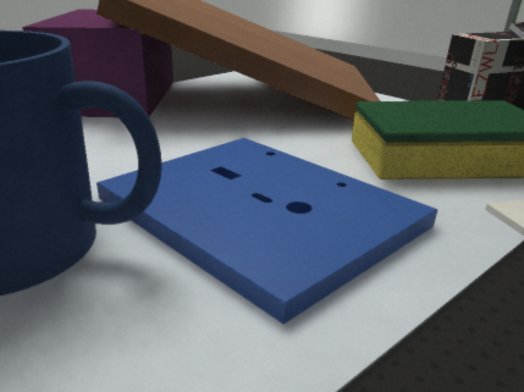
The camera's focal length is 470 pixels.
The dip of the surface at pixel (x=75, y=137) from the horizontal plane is 89°.
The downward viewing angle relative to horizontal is 26°.
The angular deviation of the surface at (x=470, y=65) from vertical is 0°.
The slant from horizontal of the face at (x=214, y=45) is 90°.
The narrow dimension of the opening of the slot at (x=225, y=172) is 1cm.
